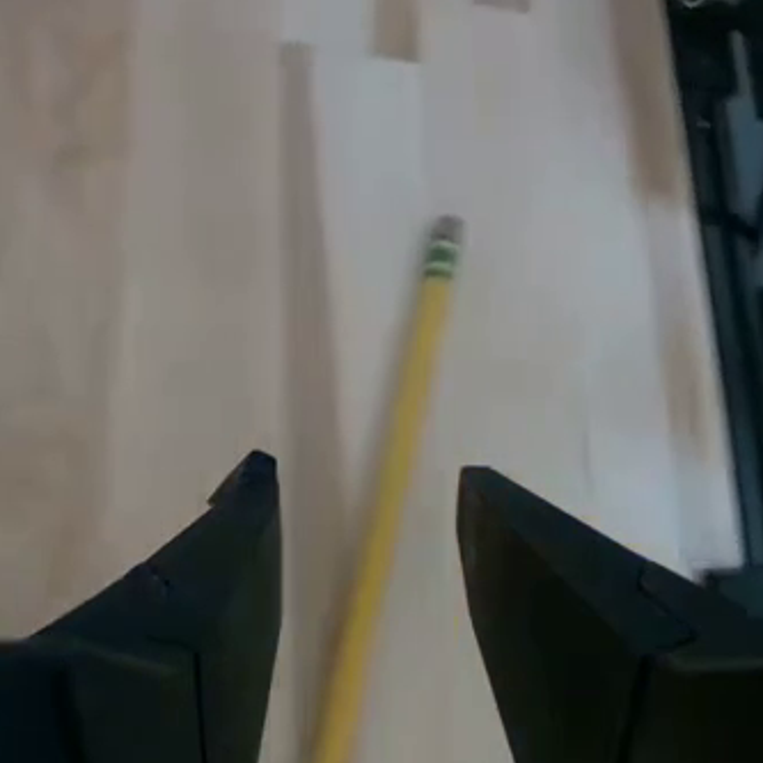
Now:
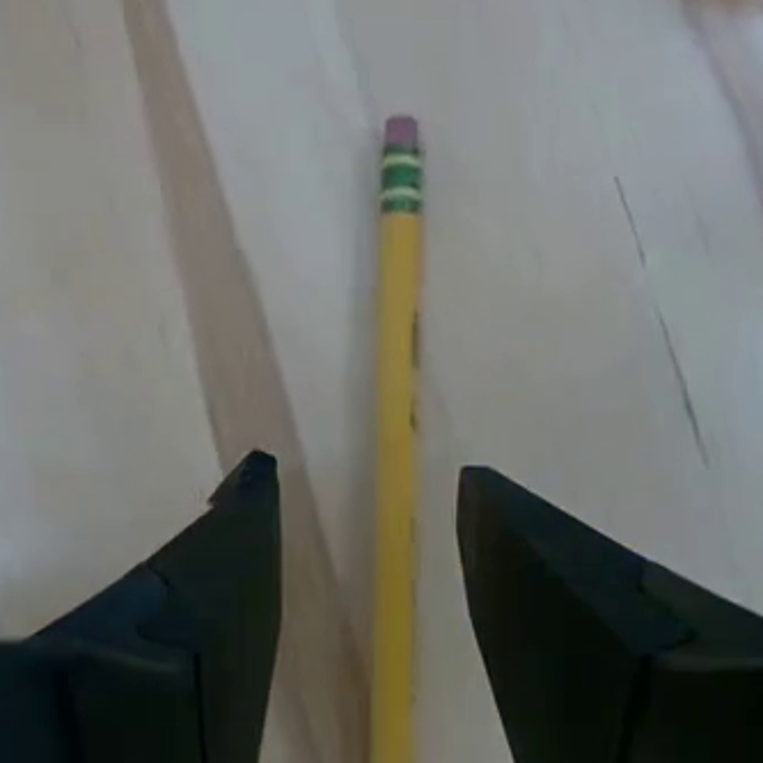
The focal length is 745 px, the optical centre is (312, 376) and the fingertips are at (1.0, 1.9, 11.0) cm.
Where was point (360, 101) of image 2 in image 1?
[428, 199]
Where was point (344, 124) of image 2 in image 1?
[414, 211]
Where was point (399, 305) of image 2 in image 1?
[422, 344]
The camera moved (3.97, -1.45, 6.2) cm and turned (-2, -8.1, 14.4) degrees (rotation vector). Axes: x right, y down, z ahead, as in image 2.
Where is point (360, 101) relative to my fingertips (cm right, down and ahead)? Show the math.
In image 1: (428, 199)
Lens distortion: small
Without the rotation = (428, 199) rotated by (2, 8.1, -14.4) degrees = (486, 128)
Shift in x = 486 - 360 = 126 px
Pixels from centre = 486 - 312 = 174 px
Depth = (focal length * move right - pixels from centre * move ahead) / shift = (745 * 3.97 - 174 * 6.2) / 126 = (2957.65 - 1078.8) / 126 = 1878.85 / 126 = 14.9 cm
Right of the camera = (x - centre x) * depth / focal length = (360 - 312) * 14.9 / 745 = 1.0 cm
Down from the camera = (y - centre y) * depth / focal length = (101 - 376) * 14.9 / 745 = -5.5 cm
From the fingertips = (right, down, depth) - fingertips = (1.0, -5.5, 14.9) - (1.0, 1.9, 11.0) = (0.0, -7.4, 3.9) cm
Would the fingertips close on that exact spot? no
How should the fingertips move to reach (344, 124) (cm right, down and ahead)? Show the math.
In image 1: (414, 211)
Lens distortion: small
Without the rotation = (414, 211) rotated by (2, 8.1, -14.4) degrees = (475, 145)
Shift in x = 475 - 344 = 131 px
Pixels from centre = 475 - 312 = 163 px
Depth = (focal length * move right - pixels from centre * move ahead) / shift = (745 * 3.97 - 163 * 6.2) / 131 = (2957.65 - 1010.6) / 131 = 1947.05 / 131 = 14.9 cm
Right of the camera = (x - centre x) * depth / focal length = (344 - 312) * 14.9 / 745 = 0.6 cm
Down from the camera = (y - centre y) * depth / focal length = (124 - 376) * 14.9 / 745 = -5.0 cm
From the fingertips = (right, down, depth) - fingertips = (0.6, -5.0, 14.9) - (1.0, 1.9, 11.0) = (-0.4, -6.9, 3.9) cm
Would the fingertips close on that exact spot? no
